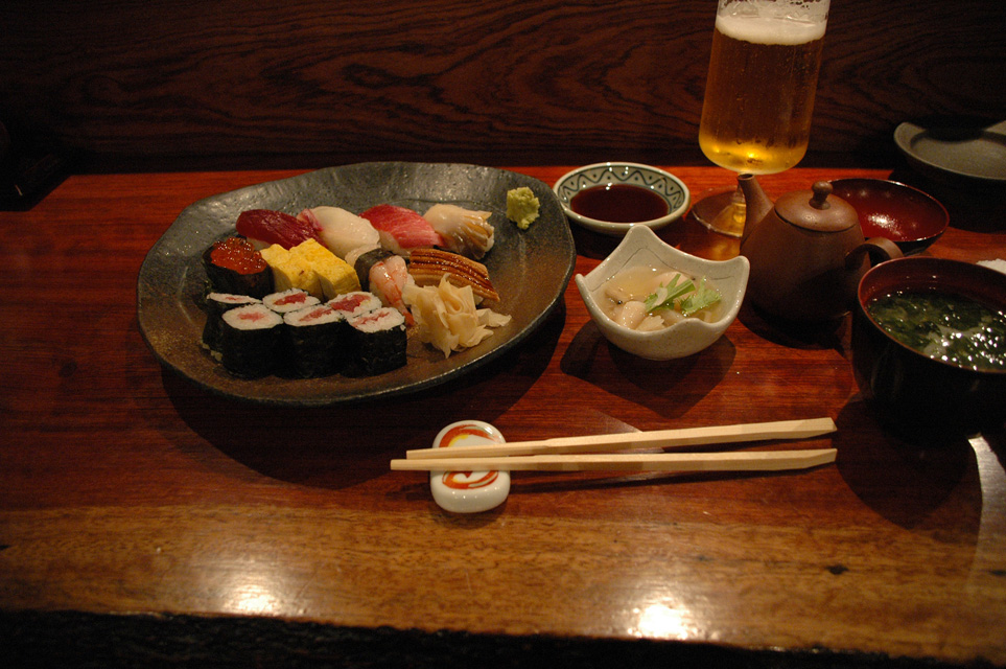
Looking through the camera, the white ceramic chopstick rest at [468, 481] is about 32.5 cm away.
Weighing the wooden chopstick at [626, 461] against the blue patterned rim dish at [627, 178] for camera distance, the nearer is the wooden chopstick.
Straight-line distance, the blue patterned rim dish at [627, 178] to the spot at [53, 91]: 53.4 cm.
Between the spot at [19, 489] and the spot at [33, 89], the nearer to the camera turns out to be the spot at [19, 489].
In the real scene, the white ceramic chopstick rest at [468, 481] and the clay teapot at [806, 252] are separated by 22.5 cm, point to point.
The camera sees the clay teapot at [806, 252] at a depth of 37.9 cm.
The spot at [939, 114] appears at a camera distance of 59.6 cm.
